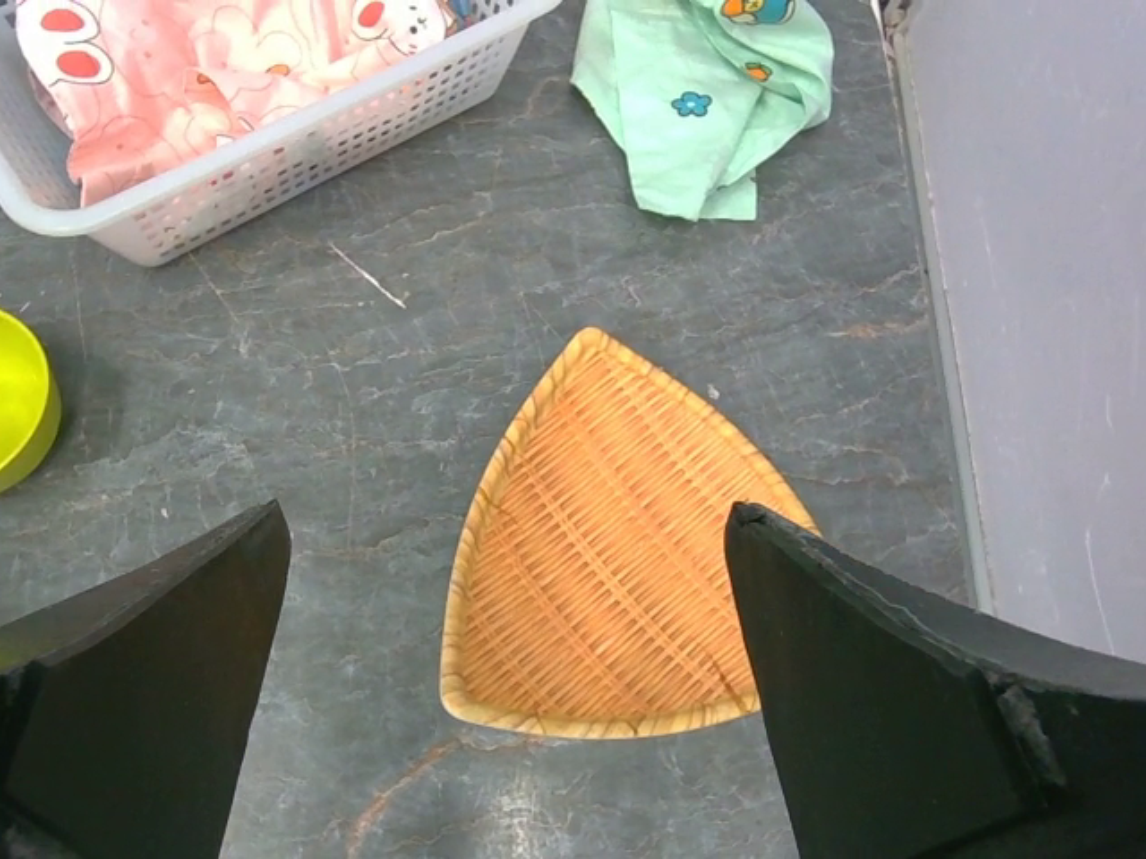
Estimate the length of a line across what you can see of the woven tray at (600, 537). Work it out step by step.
Physical size ~ 20.3 cm
Edges: (570, 737), (688, 388)
Apparent size = sqrt((688 - 570)**2 + (737 - 388)**2) = 368 px
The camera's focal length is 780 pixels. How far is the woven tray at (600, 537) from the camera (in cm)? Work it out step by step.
Depth = focal length * physical size / apparent size = 780 * 20.3 / 368 = 43.0 cm
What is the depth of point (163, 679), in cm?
9.6
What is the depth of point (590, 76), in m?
0.547
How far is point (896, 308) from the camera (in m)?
0.516
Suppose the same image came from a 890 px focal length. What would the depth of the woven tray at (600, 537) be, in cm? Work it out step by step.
Depth = focal length * physical size / apparent size = 890 * 20.3 / 368 = 49.1 cm
